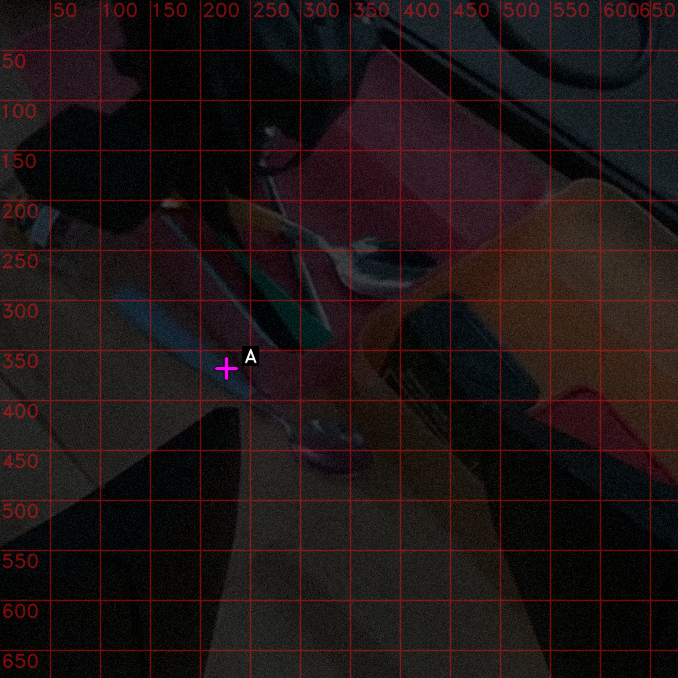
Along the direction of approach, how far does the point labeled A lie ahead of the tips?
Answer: 190 millimetres
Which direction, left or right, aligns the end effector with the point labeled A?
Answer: left
